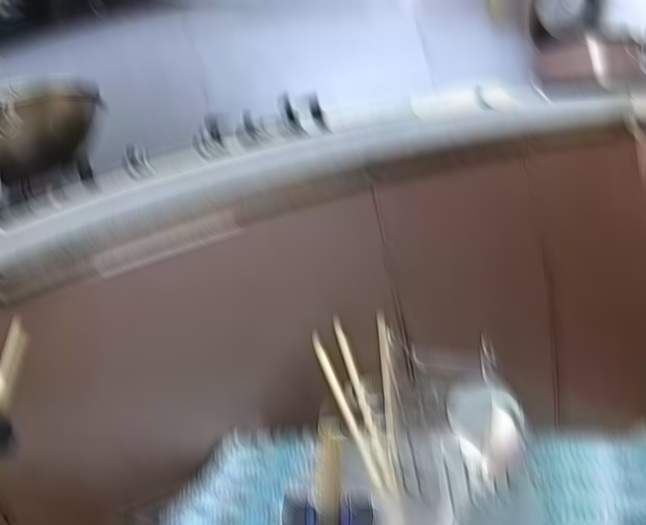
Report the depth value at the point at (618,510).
Judging by eye, the point at (618,510) is 381mm from the camera.
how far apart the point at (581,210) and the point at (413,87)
In the real scene, the point at (581,210) and the point at (413,87) are separated by 642mm, point to point.
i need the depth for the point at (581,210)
The picture puts the point at (581,210) at a depth of 887mm.
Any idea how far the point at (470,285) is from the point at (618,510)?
In the real scene, the point at (470,285) and the point at (618,510) are separated by 446mm, point to point.
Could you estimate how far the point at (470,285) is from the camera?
From the viewpoint of this photo, the point at (470,285) is 794mm away.
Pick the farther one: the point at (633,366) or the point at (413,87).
Of the point at (633,366) and the point at (413,87), the one sitting further away is the point at (413,87).
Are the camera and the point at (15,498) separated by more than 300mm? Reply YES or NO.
YES.
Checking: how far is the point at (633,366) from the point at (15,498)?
Taking depth into account, the point at (633,366) and the point at (15,498) are 1114mm apart.
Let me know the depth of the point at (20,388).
The point at (20,388) lies at roughly 541mm from the camera.
